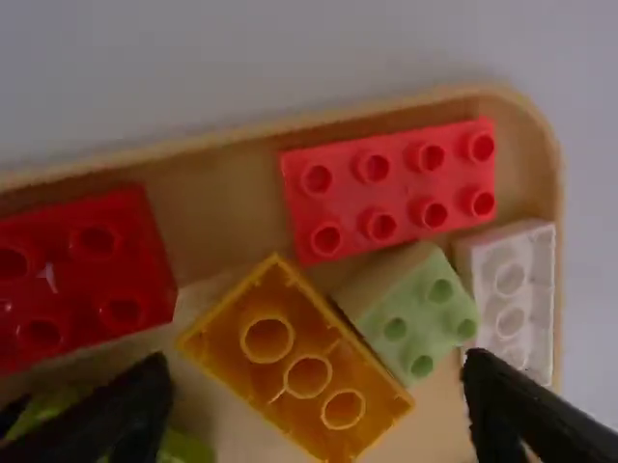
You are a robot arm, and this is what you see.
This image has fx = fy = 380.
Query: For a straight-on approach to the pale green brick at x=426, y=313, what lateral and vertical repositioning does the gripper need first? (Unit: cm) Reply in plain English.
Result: Getting the TCP in line with the pale green brick at x=426, y=313 takes 3.1 cm right and 0.4 cm up.
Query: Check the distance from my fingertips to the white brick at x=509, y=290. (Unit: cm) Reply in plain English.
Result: The distance from the fingertips to the white brick at x=509, y=290 is 7.2 cm.
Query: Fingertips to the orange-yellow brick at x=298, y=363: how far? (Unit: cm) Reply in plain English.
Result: Right now, the orange-yellow brick at x=298, y=363 is 0.8 cm from the gripper tips.
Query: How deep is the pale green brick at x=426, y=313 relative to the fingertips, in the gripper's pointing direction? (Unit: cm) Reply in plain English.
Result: The forward distance from the fingertips along the gripper's pointing direction to the pale green brick at x=426, y=313 is 1.8 cm.
